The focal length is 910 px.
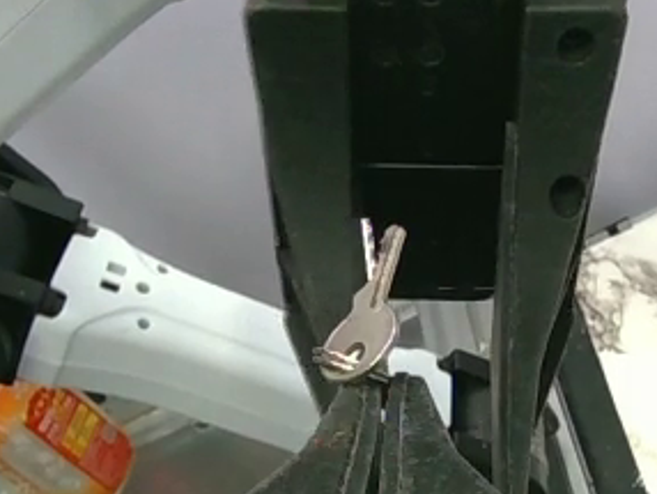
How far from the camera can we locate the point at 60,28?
291 mm

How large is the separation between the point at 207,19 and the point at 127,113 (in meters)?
0.095

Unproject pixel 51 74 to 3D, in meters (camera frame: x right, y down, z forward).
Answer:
(-0.088, -0.055, 0.303)

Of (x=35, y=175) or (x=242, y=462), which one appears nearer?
(x=35, y=175)

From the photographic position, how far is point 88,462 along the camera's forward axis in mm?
756

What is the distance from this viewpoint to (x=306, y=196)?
0.192m

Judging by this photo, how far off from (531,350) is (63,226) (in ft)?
0.885

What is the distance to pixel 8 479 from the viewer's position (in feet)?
2.452

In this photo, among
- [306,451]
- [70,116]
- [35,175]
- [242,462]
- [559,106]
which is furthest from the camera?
[242,462]

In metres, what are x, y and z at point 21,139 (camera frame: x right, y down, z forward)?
(-0.218, -0.077, 0.676)

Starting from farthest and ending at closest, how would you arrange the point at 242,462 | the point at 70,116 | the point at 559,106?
the point at 242,462
the point at 70,116
the point at 559,106

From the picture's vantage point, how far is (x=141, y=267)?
40.9cm

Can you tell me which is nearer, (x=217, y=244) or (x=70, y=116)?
(x=70, y=116)

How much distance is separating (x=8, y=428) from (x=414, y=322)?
324 millimetres

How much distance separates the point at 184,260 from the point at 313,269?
56.1 centimetres

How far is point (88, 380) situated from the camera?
39.2 cm

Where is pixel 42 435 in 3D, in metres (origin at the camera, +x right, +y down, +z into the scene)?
(-0.221, 0.147, 0.723)

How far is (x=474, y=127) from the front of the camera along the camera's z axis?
7.53 inches

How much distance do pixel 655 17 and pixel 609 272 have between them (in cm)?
18.8

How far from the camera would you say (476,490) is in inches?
3.62

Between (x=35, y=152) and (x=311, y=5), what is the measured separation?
0.549m

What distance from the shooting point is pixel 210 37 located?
24.93 inches

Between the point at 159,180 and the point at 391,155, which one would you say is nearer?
the point at 391,155
